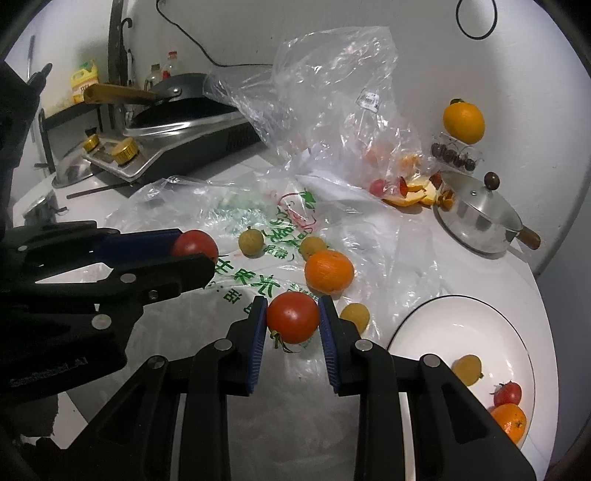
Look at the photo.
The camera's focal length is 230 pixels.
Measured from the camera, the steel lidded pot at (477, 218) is 23 cm away.
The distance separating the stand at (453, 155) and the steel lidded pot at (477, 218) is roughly 21 cm.
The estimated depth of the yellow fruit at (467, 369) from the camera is 11 cm.
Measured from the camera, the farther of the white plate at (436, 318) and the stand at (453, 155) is the stand.
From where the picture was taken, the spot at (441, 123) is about 41 cm away.
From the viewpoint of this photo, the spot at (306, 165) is 23 cm away.
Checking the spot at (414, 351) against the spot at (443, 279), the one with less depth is the spot at (414, 351).
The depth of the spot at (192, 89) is 37 cm.
